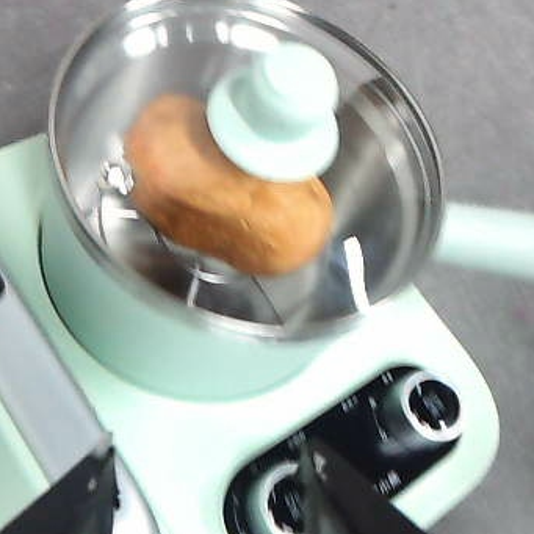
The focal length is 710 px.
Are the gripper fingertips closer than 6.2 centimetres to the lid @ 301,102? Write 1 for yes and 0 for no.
0
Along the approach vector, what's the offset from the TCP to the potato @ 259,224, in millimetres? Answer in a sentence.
The approach-axis offset between the TCP and the potato @ 259,224 is 161 millimetres.
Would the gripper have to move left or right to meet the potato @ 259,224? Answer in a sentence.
Relative to my fingers, the potato @ 259,224 is on my right.
